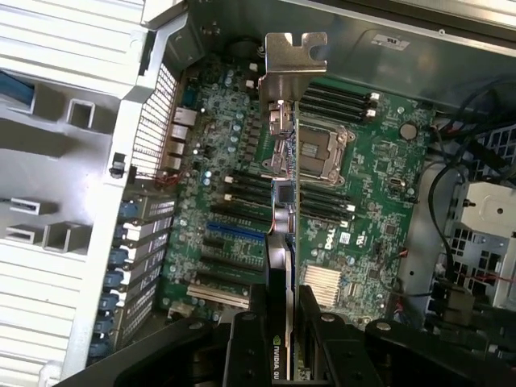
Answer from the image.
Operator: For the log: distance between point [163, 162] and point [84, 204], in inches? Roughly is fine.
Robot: ~5 in
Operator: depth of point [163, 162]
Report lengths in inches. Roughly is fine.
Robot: ~14 in
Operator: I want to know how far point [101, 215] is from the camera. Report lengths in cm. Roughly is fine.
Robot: ~24 cm
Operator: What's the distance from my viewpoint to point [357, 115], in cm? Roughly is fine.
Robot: ~38 cm
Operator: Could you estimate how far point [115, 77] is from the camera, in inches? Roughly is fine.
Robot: ~16 in
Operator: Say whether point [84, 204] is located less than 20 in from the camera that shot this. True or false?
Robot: true
